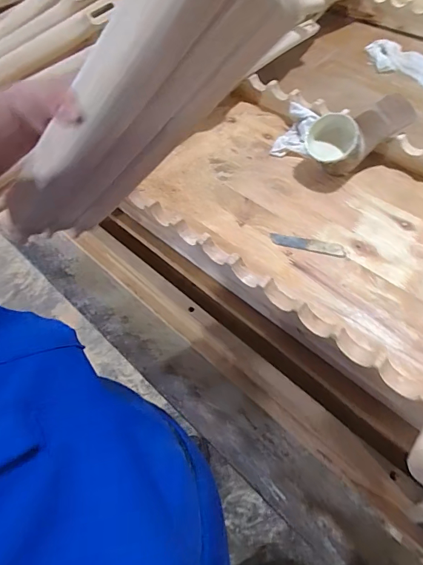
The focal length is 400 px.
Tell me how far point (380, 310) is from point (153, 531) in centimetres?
33.0

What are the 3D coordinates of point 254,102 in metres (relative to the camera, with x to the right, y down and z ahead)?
(0.082, -0.343, 0.715)

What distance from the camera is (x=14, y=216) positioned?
16.62 inches

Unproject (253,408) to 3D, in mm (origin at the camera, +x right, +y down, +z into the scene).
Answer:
(65, 183, 627)

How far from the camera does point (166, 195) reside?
60.9cm

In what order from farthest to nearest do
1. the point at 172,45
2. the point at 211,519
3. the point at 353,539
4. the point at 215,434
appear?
the point at 215,434 → the point at 353,539 → the point at 211,519 → the point at 172,45

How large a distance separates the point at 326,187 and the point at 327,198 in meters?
0.023

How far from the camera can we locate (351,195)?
22.50 inches

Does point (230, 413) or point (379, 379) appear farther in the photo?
point (230, 413)

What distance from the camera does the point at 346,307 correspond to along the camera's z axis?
19.22 inches

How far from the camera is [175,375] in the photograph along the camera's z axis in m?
0.672

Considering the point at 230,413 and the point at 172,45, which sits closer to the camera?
the point at 172,45

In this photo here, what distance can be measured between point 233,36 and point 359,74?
0.661 m

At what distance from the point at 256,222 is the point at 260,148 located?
0.159m

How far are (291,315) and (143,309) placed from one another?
1.176ft

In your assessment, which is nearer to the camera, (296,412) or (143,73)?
(143,73)

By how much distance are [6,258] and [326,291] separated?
25.44 inches

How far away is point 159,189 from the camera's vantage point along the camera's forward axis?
2.013 feet

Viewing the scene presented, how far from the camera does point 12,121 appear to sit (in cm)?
37.1

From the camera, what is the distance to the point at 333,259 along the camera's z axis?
1.710ft

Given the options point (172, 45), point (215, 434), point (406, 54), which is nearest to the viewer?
point (172, 45)

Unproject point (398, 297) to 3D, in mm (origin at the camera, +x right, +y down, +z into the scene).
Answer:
(232, 17, 483)

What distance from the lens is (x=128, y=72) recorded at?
27.2 centimetres
